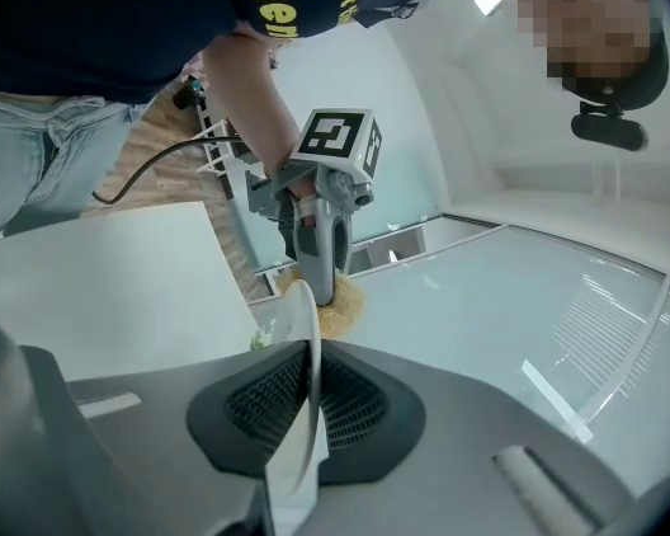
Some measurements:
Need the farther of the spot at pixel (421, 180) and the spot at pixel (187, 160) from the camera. the spot at pixel (421, 180)
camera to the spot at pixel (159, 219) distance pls 31.7 centimetres
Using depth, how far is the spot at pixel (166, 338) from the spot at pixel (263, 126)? 41.2 centimetres
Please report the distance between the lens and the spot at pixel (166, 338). 29.0 centimetres
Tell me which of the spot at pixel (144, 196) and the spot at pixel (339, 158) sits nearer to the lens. the spot at pixel (339, 158)
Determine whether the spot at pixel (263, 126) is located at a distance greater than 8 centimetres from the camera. yep
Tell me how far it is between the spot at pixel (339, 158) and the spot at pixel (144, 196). 155.5 centimetres
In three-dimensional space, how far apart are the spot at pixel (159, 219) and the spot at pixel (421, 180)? 228.3 centimetres
